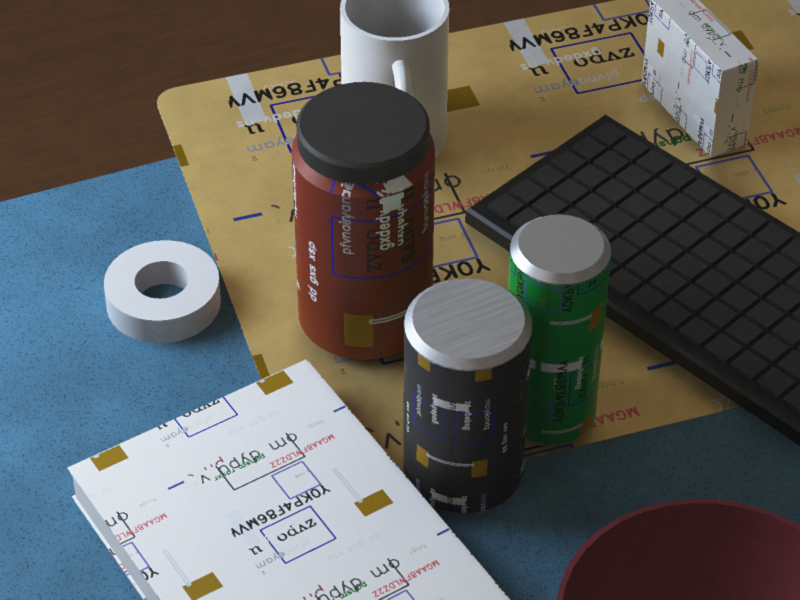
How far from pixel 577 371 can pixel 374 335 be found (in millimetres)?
132

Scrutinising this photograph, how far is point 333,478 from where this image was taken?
1.19 m

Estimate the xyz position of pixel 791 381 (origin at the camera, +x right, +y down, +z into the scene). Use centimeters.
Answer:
(22.1, 4.6, 125.2)

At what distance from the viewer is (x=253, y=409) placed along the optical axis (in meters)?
1.23

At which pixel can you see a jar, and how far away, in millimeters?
[362,216], 1200 millimeters

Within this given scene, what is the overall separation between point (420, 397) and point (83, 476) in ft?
0.62

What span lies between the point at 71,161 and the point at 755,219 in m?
1.56

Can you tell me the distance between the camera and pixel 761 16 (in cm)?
152.0

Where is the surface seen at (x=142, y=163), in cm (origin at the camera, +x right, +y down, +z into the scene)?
(-32.2, -17.1, 277.1)

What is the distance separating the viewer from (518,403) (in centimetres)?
115.7

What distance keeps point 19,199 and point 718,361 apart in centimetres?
44.8

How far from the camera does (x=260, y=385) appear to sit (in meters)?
1.24

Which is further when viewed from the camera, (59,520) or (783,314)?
(783,314)

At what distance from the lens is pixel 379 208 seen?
1.20m

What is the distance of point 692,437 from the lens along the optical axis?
124.7 cm

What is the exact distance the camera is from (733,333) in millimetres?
1279

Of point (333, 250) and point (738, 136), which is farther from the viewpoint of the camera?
point (738, 136)

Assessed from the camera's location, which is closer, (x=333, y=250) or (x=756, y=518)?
(x=756, y=518)
